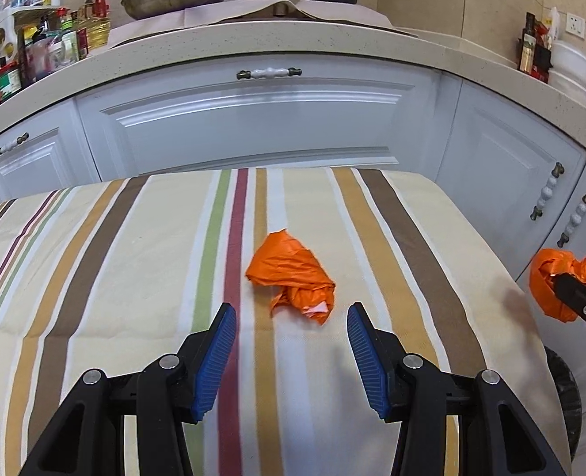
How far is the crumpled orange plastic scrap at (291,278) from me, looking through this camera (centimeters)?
~15.0 cm

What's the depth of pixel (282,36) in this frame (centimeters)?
~37.5 cm

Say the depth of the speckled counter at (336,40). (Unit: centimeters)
~39.5 cm

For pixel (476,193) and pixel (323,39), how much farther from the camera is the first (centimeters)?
~10.3 cm

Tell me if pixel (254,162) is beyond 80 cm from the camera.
no

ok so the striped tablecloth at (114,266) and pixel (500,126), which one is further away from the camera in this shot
pixel (500,126)

